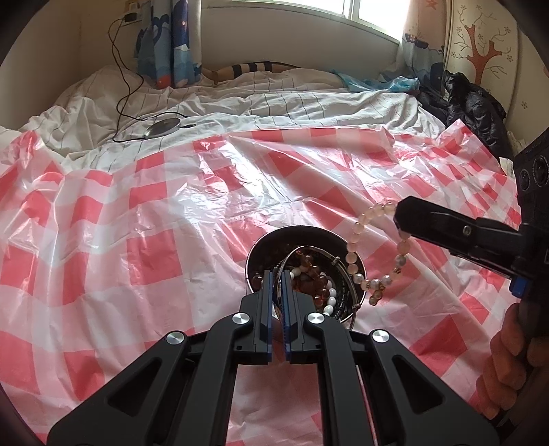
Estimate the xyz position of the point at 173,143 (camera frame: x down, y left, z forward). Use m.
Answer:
(-0.165, 0.205, 0.380)

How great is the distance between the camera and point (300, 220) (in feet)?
0.856

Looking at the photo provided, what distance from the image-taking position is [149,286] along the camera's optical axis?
6.75 inches

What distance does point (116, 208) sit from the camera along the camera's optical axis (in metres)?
0.234

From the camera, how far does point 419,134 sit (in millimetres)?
592

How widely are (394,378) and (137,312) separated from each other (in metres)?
0.197

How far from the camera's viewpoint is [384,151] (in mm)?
412

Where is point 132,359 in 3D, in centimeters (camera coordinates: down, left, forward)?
(11.9, 12.2, 12.5)

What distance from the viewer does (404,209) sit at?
92 mm

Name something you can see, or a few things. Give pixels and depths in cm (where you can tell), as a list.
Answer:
- pink-and-white checked plastic sheet (154, 205): 23.1 cm
- rumpled white quilt (292, 100): 58.3 cm
- black cable (133, 139)
- small metal cup (297, 229): 19.2 cm
- pale pink bead bracelet (351, 247)
- black jacket (473, 102)

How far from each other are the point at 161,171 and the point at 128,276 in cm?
19.3

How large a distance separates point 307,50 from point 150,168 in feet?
3.209

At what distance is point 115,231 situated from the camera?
0.665ft

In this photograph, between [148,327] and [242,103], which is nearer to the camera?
[148,327]

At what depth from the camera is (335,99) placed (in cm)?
59.2

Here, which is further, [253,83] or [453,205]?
[253,83]

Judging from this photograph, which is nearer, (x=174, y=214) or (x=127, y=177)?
(x=174, y=214)

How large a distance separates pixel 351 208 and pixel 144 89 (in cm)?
74.0
